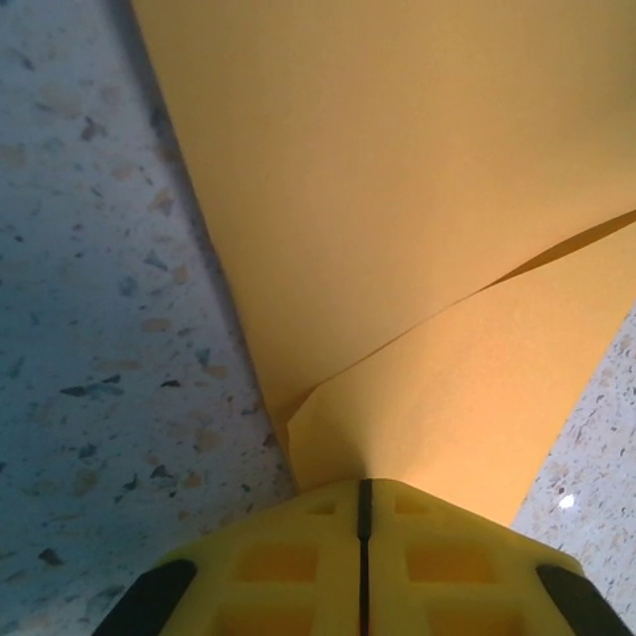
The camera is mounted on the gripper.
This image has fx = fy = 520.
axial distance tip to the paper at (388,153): 7 millimetres.
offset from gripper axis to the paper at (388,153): 3 millimetres to the right / 61 millimetres up.
